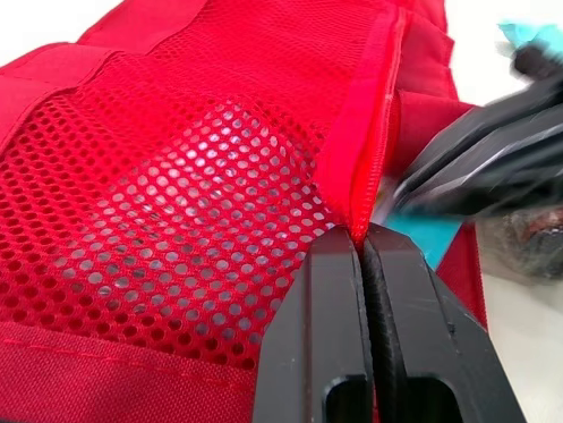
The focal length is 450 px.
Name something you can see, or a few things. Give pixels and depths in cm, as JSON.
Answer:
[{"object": "red pouch", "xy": [178, 171], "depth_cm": 13.1}]

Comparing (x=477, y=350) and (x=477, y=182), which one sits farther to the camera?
(x=477, y=182)

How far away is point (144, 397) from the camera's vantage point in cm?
8.7

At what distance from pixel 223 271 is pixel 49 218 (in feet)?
0.15

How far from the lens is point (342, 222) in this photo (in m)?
0.09

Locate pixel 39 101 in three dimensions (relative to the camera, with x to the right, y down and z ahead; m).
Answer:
(-0.078, -0.035, 0.147)

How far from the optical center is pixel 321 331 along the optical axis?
0.06 metres

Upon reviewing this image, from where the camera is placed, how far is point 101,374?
8.6 centimetres

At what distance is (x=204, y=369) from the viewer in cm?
9.2

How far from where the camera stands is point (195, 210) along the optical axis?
0.401 feet

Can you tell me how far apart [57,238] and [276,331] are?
69 mm

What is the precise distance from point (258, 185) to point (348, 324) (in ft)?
0.24

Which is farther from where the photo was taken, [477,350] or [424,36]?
[424,36]

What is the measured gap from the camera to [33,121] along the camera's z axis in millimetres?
141

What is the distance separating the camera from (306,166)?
5.32 inches

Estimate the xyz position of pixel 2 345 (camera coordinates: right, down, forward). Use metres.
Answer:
(-0.052, 0.025, 0.088)

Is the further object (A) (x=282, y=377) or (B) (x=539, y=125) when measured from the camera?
(B) (x=539, y=125)

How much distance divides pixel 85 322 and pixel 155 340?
0.050ft
